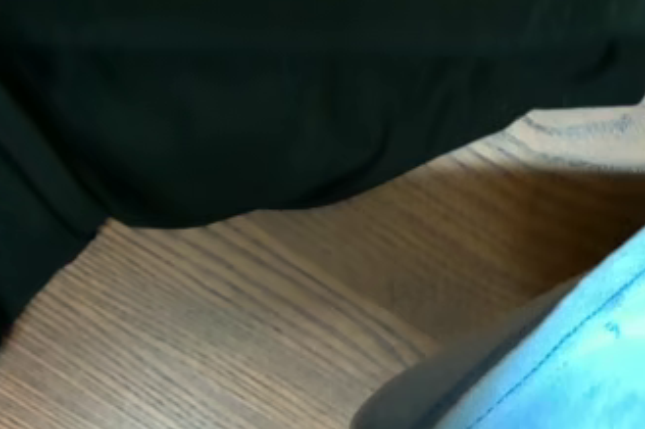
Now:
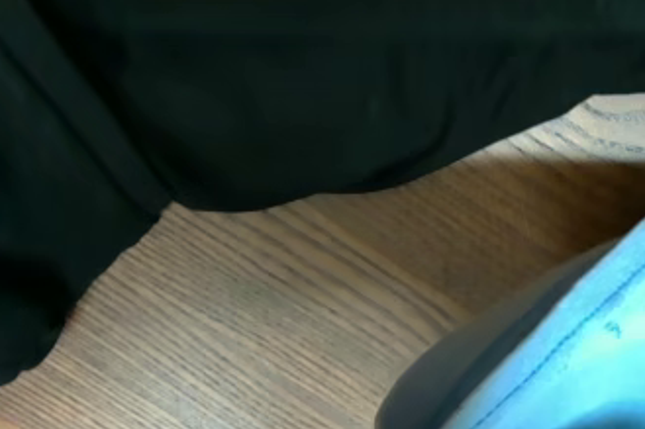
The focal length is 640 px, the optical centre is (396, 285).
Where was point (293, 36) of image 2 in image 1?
[225, 51]
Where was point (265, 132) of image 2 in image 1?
[200, 147]
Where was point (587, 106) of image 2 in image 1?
[527, 120]
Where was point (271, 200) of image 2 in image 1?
[210, 216]
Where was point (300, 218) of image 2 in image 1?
[242, 234]
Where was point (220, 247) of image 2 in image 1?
[161, 265]
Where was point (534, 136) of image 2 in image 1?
[475, 150]
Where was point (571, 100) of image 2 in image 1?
[511, 114]
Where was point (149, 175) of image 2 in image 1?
[80, 192]
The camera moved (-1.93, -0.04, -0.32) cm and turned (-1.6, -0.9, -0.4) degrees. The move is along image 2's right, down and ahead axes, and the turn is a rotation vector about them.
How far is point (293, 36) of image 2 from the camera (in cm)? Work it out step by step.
Match in image 1: (225, 51)
Lens distortion: small
With the camera's turn undone = (225, 51) rotated by (1.6, 0.9, 0.4) degrees = (236, 30)
Disparity in x = 236 - 293 = -57 px
Pixels from centre = 236 - 396 = -160 px
Depth = (focal length * move right - pixels from centre * move ahead) / disparity = (640 * (-1.93) - (-160) * (-0.32)) / (-57) = (-1235.2 - 51.2) / (-57) = -1286.4 / (-57) = 22.6 cm
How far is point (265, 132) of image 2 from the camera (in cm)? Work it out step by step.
Match in image 1: (200, 147)
Lens distortion: small
With the camera's turn undone = (200, 147) rotated by (1.6, 0.9, 0.4) degrees = (211, 128)
Disparity in x = 211 - 265 = -54 px
Pixels from centre = 211 - 396 = -185 px
Depth = (focal length * move right - pixels from centre * move ahead) / disparity = (640 * (-1.93) - (-185) * (-0.32)) / (-54) = (-1235.2 - 59.2) / (-54) = -1294.4 / (-54) = 24.0 cm
